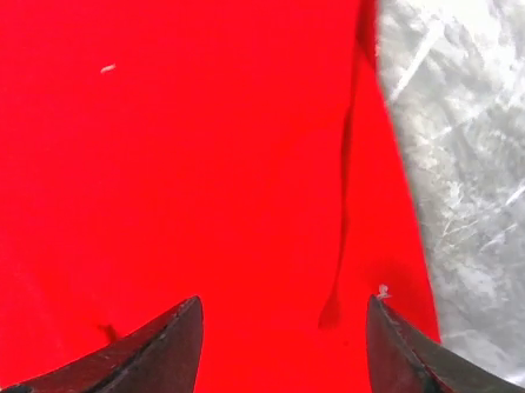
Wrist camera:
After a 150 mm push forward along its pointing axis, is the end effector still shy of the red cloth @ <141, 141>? nope
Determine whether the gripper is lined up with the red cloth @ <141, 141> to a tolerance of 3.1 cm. nope
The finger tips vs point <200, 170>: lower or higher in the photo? lower
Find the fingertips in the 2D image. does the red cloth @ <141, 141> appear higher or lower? higher
